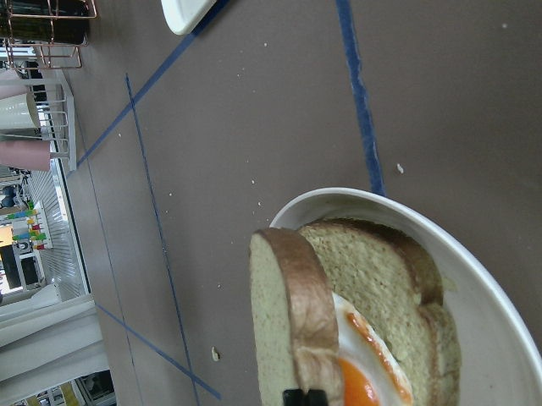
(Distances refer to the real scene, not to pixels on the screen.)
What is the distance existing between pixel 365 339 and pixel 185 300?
0.362m

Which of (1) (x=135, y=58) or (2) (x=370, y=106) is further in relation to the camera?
(1) (x=135, y=58)

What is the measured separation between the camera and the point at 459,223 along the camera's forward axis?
184mm

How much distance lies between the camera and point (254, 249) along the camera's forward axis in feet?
0.638

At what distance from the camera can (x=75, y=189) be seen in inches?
42.91

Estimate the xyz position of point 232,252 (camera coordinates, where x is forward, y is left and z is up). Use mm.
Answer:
(383, 39, -50)

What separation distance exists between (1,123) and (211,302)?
0.719 meters

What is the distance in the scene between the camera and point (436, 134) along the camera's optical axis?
0.608ft

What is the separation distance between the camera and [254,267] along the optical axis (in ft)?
0.644

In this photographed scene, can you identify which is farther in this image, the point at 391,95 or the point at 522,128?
the point at 391,95

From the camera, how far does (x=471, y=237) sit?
0.181 metres

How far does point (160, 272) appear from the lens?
59.2cm

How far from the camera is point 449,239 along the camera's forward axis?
16.1 cm

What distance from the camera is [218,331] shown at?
0.453m

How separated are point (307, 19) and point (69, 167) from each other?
3.102ft

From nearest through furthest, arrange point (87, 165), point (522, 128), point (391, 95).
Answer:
point (522, 128)
point (391, 95)
point (87, 165)

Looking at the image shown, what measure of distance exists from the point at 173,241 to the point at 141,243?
0.158 m

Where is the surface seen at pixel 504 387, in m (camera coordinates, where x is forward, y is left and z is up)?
(0.175, -0.105, -0.084)

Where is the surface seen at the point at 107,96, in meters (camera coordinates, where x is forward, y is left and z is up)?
(0.646, 0.272, 0.173)

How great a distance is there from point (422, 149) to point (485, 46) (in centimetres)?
5.2

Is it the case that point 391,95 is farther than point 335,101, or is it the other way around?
point 335,101

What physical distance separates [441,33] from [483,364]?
0.153 m

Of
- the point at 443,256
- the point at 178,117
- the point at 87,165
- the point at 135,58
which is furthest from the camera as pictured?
the point at 87,165
